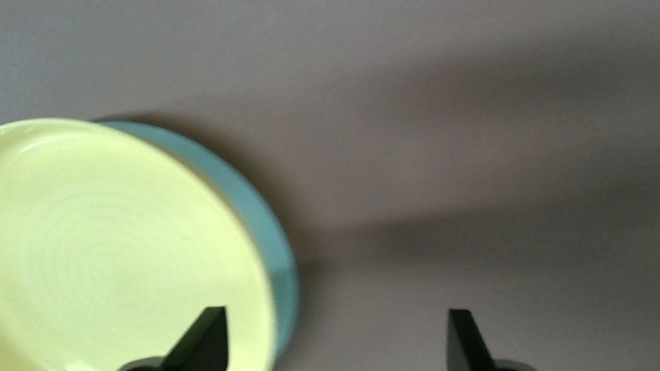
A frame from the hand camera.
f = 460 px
So is the green plate at (127,254) left of the fingers, or right of them? left
If I'm looking through this camera, how far away is the green plate at (127,254)? Give it in centimeters. ~25.9 cm
